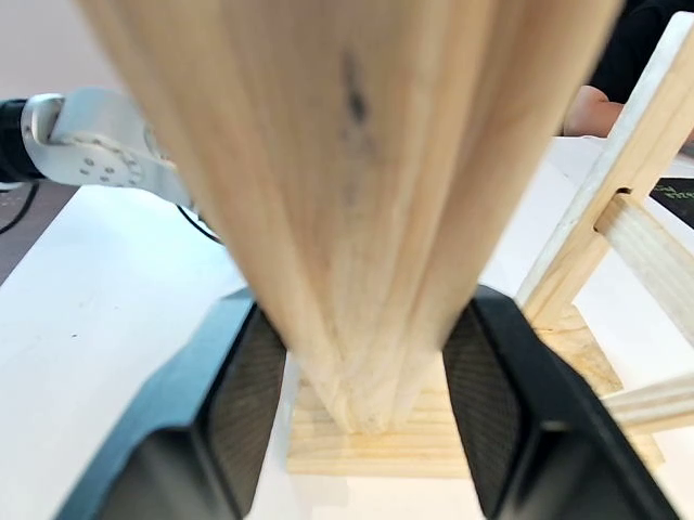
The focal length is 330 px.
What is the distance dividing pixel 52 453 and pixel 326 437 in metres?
0.171

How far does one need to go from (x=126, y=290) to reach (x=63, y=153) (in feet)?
0.384

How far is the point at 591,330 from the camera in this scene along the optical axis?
0.291 m

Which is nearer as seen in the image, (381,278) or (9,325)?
(381,278)

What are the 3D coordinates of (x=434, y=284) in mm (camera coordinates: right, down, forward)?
(16, 2, 64)

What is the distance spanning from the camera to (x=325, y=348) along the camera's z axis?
0.083 meters

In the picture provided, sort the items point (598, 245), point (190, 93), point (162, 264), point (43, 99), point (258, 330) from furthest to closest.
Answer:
point (162, 264)
point (43, 99)
point (598, 245)
point (258, 330)
point (190, 93)

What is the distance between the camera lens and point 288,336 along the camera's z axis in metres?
0.078

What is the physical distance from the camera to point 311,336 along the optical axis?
0.255ft

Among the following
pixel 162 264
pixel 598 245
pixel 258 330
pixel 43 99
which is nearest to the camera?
pixel 258 330

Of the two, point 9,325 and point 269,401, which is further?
point 9,325

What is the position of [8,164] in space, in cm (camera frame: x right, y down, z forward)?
(-27.3, -8.9, 25.7)

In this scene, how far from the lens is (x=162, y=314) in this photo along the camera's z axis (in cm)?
28.0

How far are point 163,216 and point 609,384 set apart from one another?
0.449 metres

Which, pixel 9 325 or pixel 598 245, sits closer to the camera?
pixel 598 245

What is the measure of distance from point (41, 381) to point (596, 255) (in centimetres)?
37.5

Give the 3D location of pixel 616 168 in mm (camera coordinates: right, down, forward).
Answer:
(126, -51, 156)

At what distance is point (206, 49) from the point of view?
0.042 meters

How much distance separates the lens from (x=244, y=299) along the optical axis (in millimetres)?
71

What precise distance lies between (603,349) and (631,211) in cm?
17.7

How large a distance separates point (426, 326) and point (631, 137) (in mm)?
148

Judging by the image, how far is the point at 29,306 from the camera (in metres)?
0.276

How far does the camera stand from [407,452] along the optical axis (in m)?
0.205
